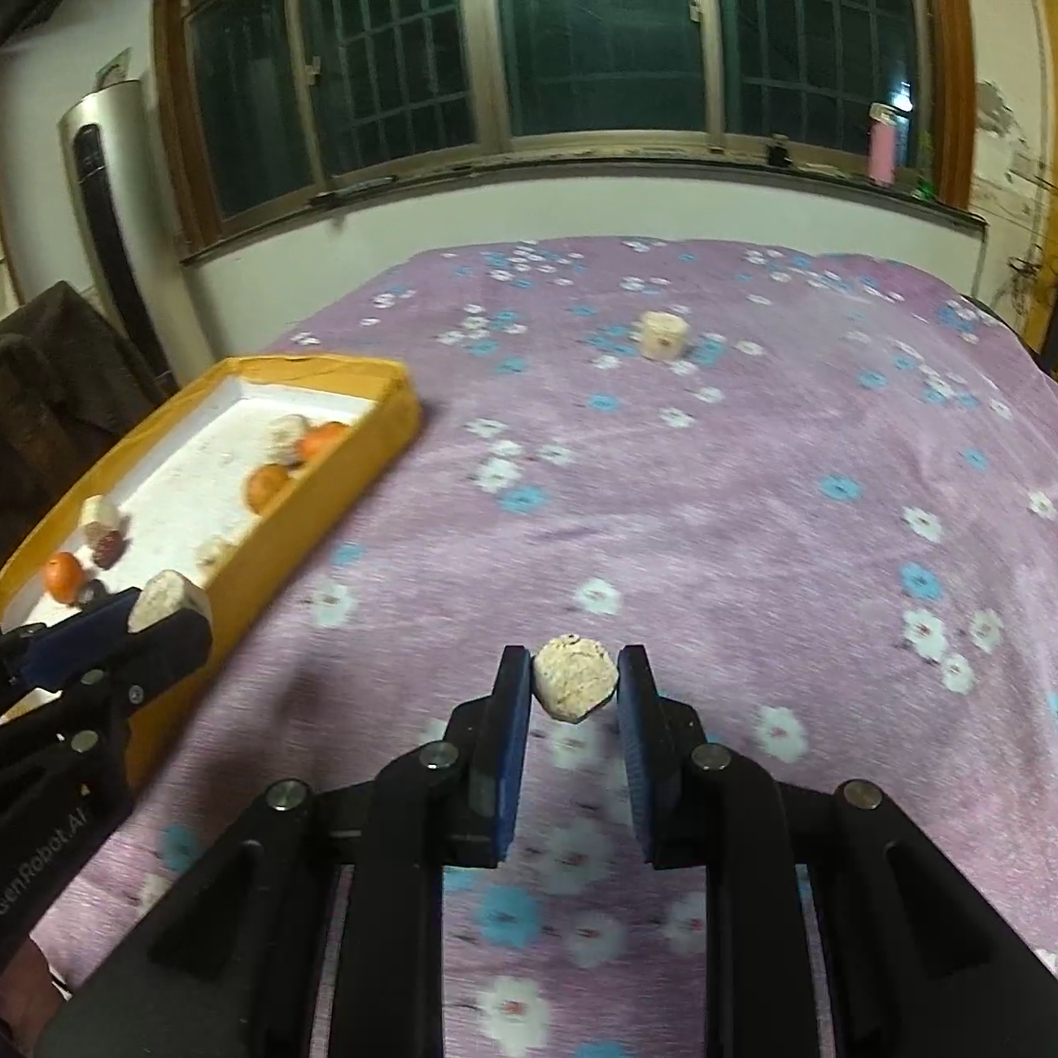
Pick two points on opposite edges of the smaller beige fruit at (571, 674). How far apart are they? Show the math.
Real span ~ 2.1 cm
Endpoints: (548, 641), (596, 710)
Apparent span = sqrt((596 - 548)**2 + (710 - 641)**2) = 84 px
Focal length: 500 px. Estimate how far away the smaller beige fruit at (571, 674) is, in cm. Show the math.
Distance from the camera = focal length * real span / apparent span = 500 * 2.1 / 84 = 12.5 cm
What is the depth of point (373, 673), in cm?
18.0
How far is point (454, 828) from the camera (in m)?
0.067
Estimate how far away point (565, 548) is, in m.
0.220
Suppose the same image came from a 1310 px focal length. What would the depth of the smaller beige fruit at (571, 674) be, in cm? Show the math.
Distance from the camera = focal length * real span / apparent span = 1310 * 2.1 / 84 = 32.8 cm
